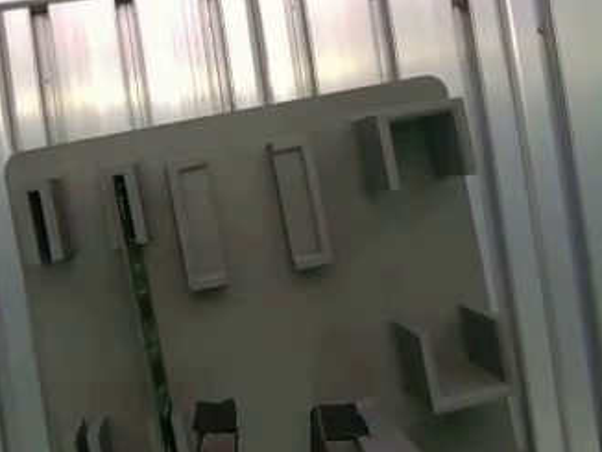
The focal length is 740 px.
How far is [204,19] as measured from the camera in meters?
0.336

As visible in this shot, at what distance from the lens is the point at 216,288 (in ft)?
1.095

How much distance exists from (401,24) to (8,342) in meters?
0.236

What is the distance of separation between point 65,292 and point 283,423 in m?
0.115

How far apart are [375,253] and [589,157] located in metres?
0.117

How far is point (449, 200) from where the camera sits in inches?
13.74

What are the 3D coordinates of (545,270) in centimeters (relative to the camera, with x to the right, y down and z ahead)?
(11.6, 2.0, 36.6)

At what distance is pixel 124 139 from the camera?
1.061ft

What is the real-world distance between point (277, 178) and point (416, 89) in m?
0.078

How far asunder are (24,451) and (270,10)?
9.20 inches

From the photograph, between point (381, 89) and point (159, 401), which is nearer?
point (159, 401)

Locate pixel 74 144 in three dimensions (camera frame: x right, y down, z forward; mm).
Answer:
(-102, -36, 321)

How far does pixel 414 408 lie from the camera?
0.352 meters

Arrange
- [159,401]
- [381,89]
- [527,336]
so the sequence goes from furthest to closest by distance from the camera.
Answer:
1. [527,336]
2. [381,89]
3. [159,401]

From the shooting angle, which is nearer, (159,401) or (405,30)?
(159,401)

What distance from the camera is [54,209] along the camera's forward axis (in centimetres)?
30.2

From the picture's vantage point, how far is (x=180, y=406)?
12.91 inches

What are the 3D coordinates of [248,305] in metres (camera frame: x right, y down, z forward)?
(-0.024, 0.035, 0.336)

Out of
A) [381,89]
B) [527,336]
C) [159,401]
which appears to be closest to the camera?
[159,401]

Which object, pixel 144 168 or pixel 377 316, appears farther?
pixel 377 316

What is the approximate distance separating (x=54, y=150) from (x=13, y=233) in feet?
0.143

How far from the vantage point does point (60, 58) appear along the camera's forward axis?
326 millimetres

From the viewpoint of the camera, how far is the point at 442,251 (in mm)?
349
